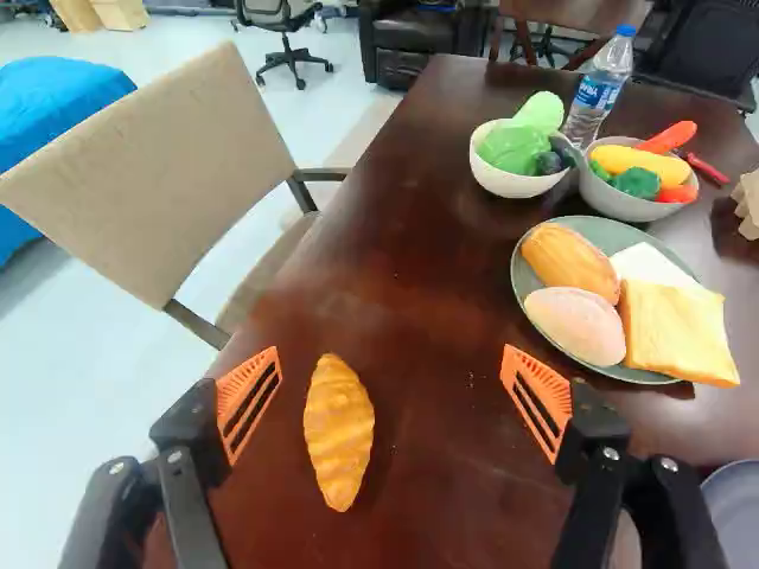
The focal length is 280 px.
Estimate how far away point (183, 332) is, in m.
1.169
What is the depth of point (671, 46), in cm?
199.2
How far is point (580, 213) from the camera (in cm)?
47.0
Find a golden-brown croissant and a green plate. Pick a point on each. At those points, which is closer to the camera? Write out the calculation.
Golden-brown croissant: at (338, 434), depth: about 26.0 cm
Green plate: at (523, 282), depth: about 38.8 cm
Comparison: 26.0 < 38.8
Closer to the camera: golden-brown croissant
